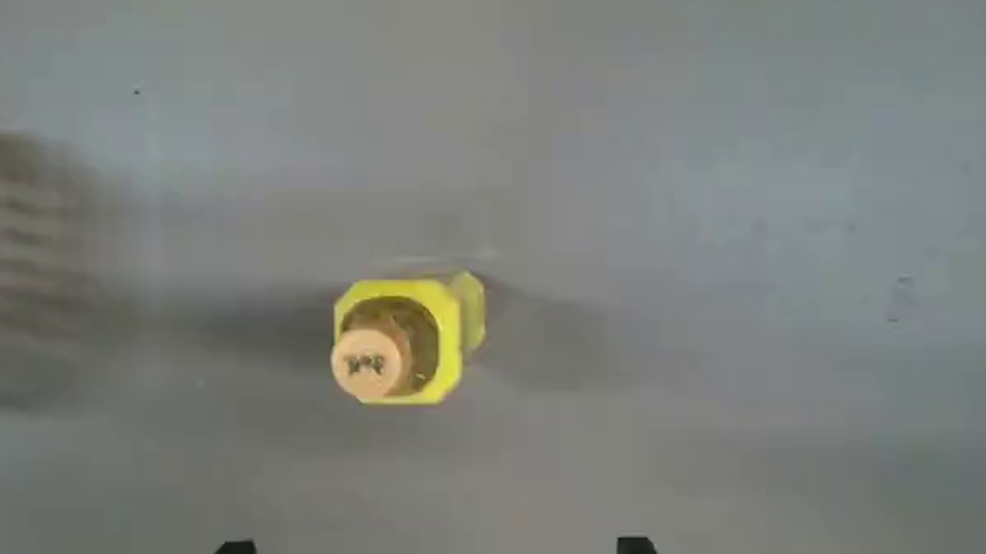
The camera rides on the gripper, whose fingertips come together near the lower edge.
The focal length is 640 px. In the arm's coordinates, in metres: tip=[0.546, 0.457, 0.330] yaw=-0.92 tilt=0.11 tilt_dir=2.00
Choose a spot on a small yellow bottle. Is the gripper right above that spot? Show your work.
Small yellow bottle: at (407, 331)
Going straight down, the gripper lands at: (512, 356)
Gap right in the picture: about -0.036 m
Gap up in the picture: about 0.039 m
Picture right, in the arm's axes = (cos(yaw), sin(yaw)) = (cos(-0.92), sin(-0.92)) = (0.606, -0.796)
Picture up, in the arm's axes = (-sin(yaw), cos(yaw)) = (0.796, 0.606)
Move = gap right * picture right + gap up * picture up = -0.036 * (0.606, -0.796) + 0.039 * (0.796, 0.606) = (0.009, 0.052) m
Goal = tip + move = (0.546, 0.457) + (0.009, 0.052) = (0.555, 0.509) m
Length of the move = sqrt(0.009^2 + 0.052^2) = 0.053 m
Lined up (within 0.02 m)? 0.053 >= 0.02, so no
